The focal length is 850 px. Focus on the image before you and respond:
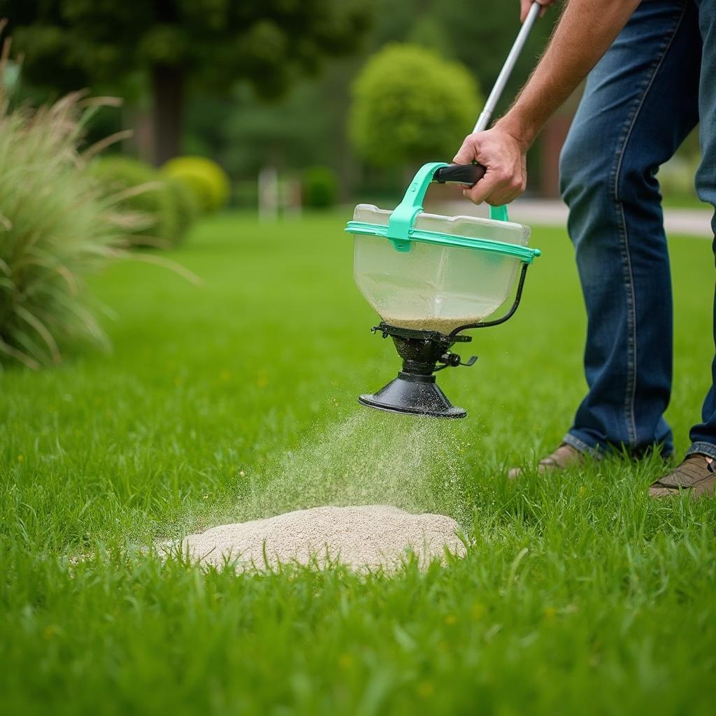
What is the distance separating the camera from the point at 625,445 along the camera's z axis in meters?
2.62

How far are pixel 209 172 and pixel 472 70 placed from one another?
79.9ft

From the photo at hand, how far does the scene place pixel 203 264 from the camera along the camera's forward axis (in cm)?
1118

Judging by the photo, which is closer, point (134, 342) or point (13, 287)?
point (13, 287)

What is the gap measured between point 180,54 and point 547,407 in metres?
13.8

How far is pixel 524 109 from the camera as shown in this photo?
2.08 meters

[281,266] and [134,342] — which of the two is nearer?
[134,342]

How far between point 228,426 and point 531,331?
10.8 ft

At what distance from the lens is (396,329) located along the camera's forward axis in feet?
6.61

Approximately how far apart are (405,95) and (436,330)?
32.0 m

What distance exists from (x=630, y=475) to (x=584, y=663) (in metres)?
1.10

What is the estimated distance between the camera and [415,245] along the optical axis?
1882 millimetres

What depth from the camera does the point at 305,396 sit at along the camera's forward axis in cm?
370

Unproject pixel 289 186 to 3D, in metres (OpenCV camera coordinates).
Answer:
(-2.62, -6.60, 32.59)

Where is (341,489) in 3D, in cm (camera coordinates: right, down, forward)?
(-5, 38, 244)

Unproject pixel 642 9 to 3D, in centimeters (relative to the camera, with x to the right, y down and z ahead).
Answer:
(81, -99, 242)

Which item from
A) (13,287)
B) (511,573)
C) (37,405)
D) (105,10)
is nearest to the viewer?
(511,573)

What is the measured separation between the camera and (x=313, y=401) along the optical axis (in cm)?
358

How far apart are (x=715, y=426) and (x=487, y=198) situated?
0.91 meters

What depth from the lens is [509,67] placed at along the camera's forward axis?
2.24 meters

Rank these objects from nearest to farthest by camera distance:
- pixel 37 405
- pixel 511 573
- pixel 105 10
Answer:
pixel 511 573 → pixel 37 405 → pixel 105 10

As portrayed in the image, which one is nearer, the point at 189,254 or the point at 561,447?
the point at 561,447

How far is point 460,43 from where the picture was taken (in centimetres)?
4269
